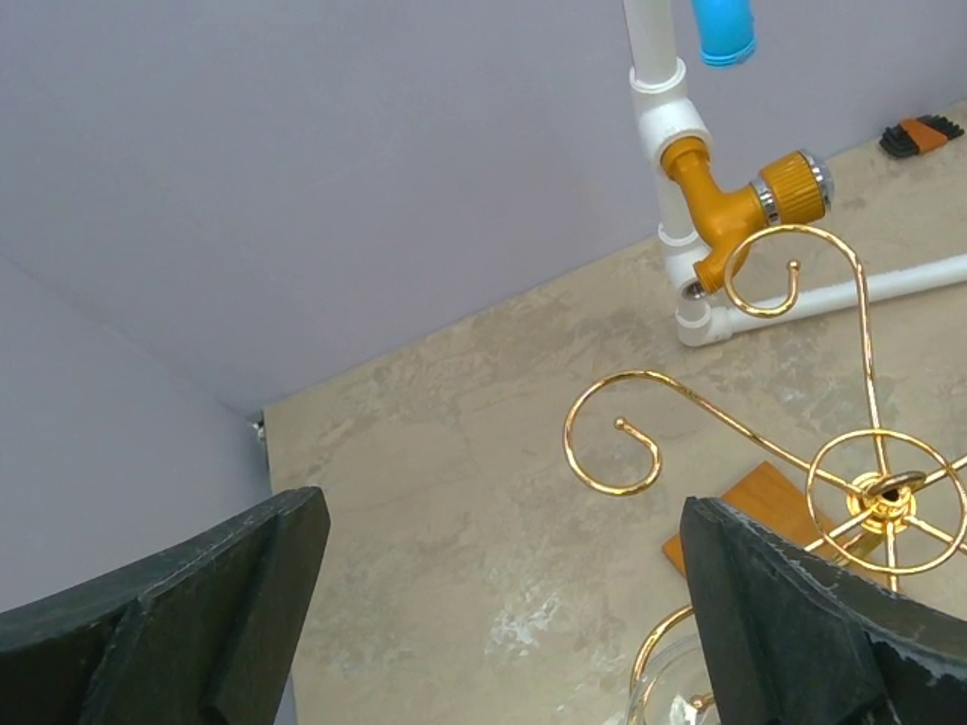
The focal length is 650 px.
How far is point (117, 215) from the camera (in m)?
0.523
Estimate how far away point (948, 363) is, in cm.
58.0
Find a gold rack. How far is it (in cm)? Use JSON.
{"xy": [880, 491], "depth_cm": 24.1}
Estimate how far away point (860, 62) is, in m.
0.632
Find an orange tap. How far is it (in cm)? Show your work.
Position in the image: (783, 197)
Edges: (692, 217), (829, 174)
Apparent span = √((829 − 692)² + (217 − 174)²) = 144 px
Actual span ≈ 7.2 cm
Depth = focal length × actual span / apparent span = 650 × 7.2 / 144 = 32.5 cm
